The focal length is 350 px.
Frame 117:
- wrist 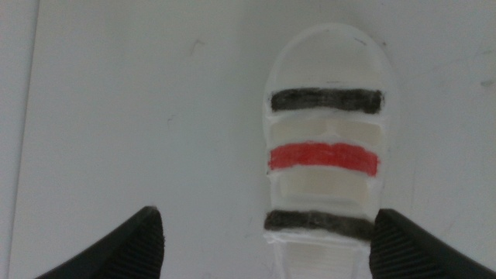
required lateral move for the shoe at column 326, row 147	Right
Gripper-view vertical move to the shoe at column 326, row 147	Up
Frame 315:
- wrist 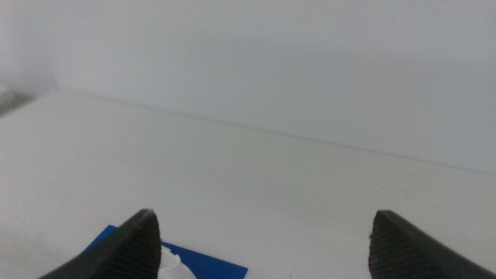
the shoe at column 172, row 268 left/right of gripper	Left
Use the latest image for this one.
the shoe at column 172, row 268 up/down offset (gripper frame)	0.181 m down
